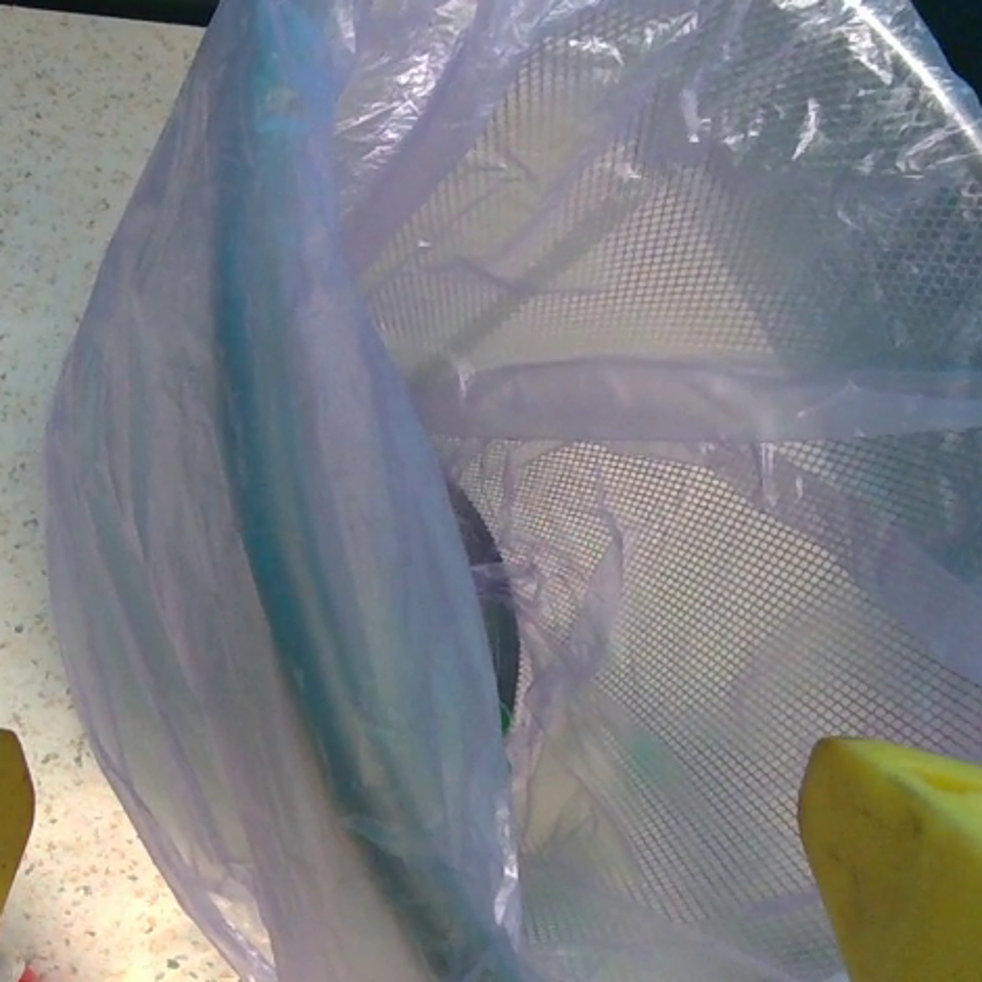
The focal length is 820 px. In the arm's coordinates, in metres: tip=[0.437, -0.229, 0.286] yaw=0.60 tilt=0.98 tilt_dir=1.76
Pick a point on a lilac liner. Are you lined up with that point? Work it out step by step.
Lilac liner: pixel (299, 504)
Spot straight below the gripper: (412, 778)
Offset right in the image ≈ -0.021 m
Offset up in the image ≈ 0.025 m
Image right, in the arm's axes = (cos(yaw), sin(yaw)) = (cos(0.60), sin(0.60)) = (0.825, 0.565)
Image up, in the arm's axes = (-sin(yaw), cos(yaw)) = (-0.565, 0.825)
Move = offset right · image right + offset up · image up = -0.021 · (0.825, 0.565) + 0.025 · (-0.565, 0.825) = (-0.031, 0.009) m
Goal = tip + move = (0.437, -0.229) + (-0.031, 0.009) = (0.406, -0.220) m
Distance to move = √((-0.031)² + 0.009²) = 0.032 m
Lined up (within 0.02 m)? 0.032 ≥ 0.02, so no
